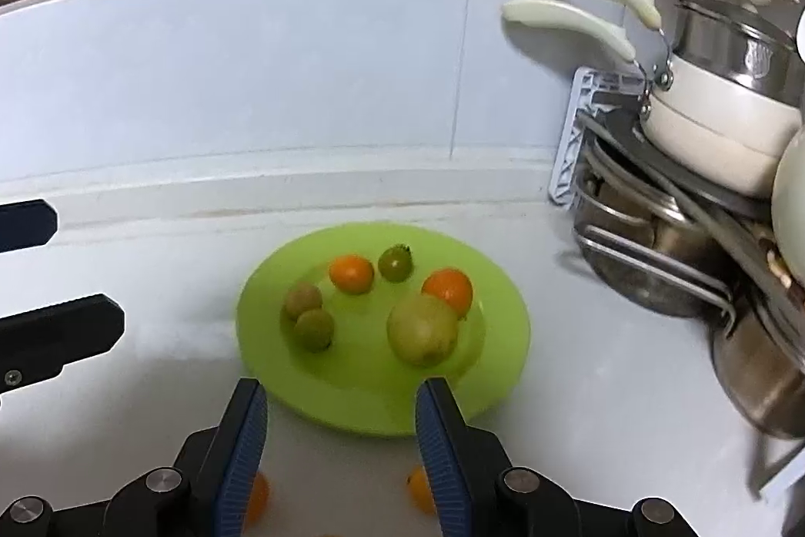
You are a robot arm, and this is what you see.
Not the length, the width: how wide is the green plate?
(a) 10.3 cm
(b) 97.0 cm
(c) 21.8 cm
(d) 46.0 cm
(c) 21.8 cm
